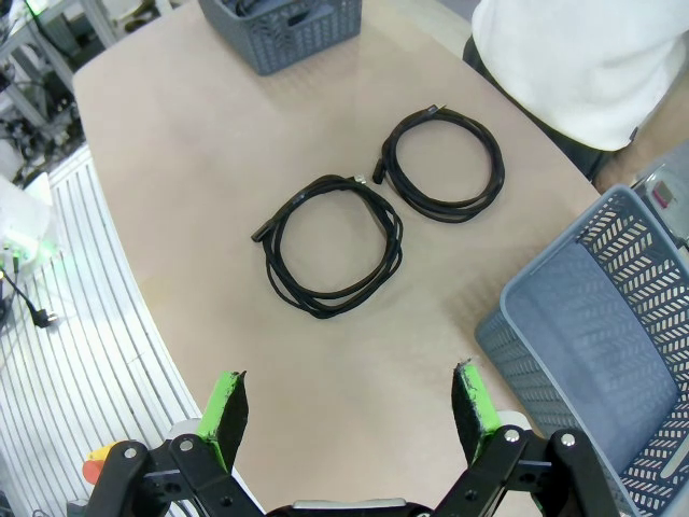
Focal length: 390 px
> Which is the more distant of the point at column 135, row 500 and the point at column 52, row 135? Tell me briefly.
The point at column 52, row 135.
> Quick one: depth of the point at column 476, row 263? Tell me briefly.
About 44.8 centimetres from the camera.
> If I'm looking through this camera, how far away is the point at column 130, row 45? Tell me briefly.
63.7 centimetres.
